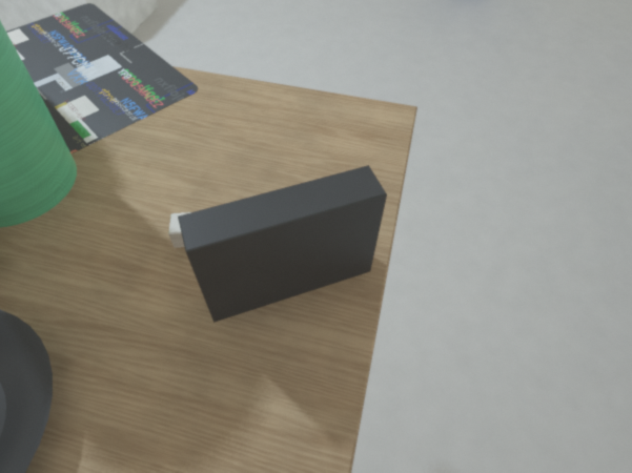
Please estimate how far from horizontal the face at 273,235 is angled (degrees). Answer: 90°
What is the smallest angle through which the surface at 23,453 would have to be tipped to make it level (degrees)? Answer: 27°
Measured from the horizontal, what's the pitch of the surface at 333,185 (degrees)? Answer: 0°
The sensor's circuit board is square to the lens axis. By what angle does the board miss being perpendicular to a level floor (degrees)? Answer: 54°
